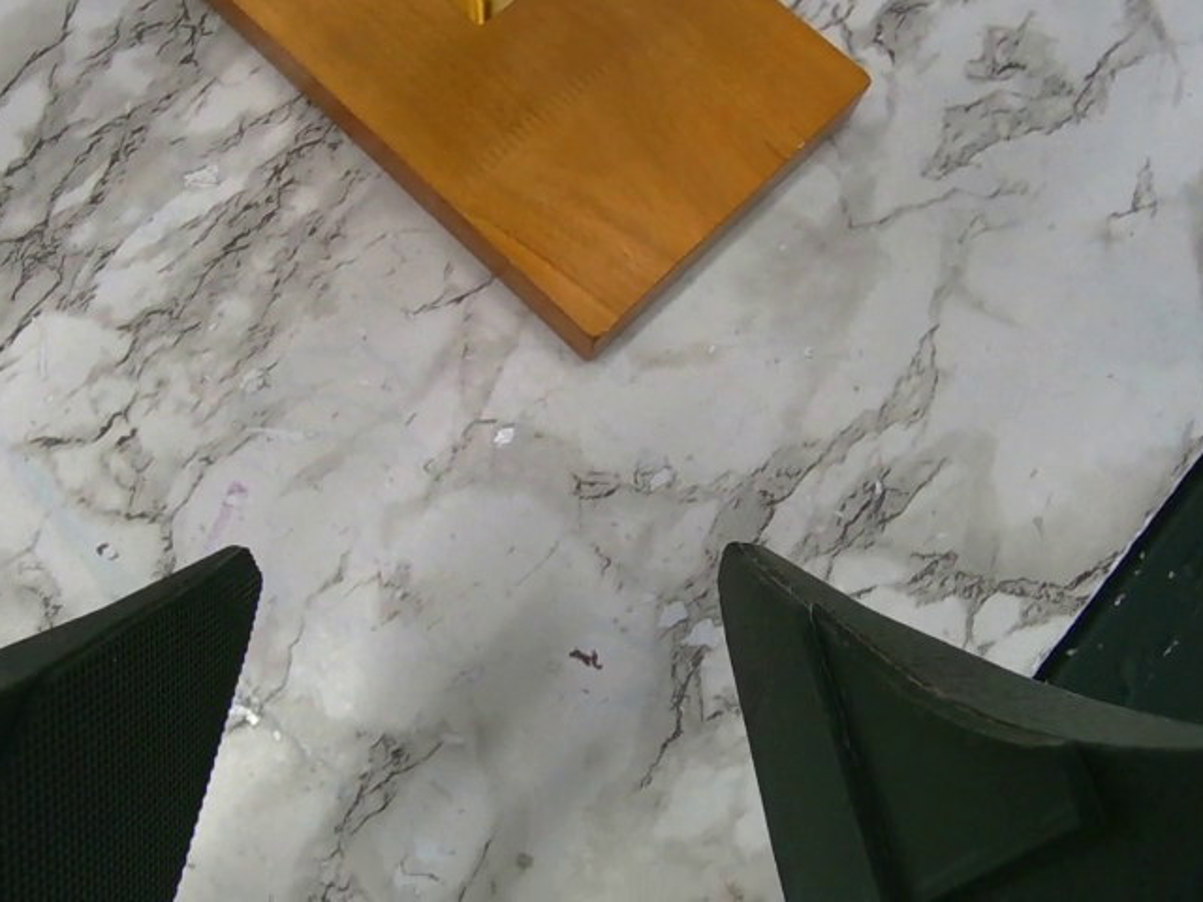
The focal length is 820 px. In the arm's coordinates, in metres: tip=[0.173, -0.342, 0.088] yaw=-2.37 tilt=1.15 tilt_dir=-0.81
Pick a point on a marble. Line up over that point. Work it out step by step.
Marble: at (920, 393)
Where the gripper would land: (488, 606)
Offset right in the picture ~ 0.126 m
Offset up in the picture ~ 0.061 m
Picture right, in the arm's axes = (cos(yaw), sin(yaw)) = (cos(-2.37), sin(-2.37)) = (-0.717, -0.697)
Picture up, in the arm's axes = (-sin(yaw), cos(yaw)) = (0.697, -0.717)
Move = offset right * picture right + offset up * picture up = 0.126 * (-0.717, -0.697) + 0.061 * (0.697, -0.717) = (-0.048, -0.132) m
New position = tip + move = (0.173, -0.342) + (-0.048, -0.132) = (0.125, -0.474) m
Length of the move = sqrt((-0.048)**2 + (-0.132)**2) = 0.140 m
Lined up already (within 0.02 m)? 0.140 >= 0.02, so no
